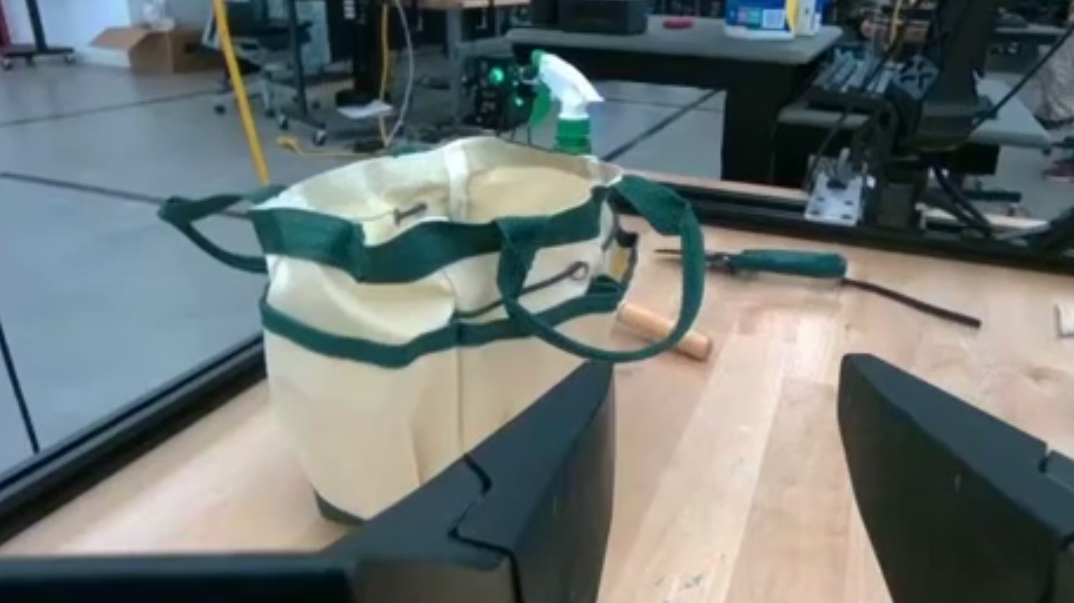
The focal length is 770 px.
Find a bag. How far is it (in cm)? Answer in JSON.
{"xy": [448, 257], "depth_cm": 32.2}
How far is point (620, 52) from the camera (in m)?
1.10
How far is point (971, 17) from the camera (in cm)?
63.3
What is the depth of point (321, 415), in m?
0.33
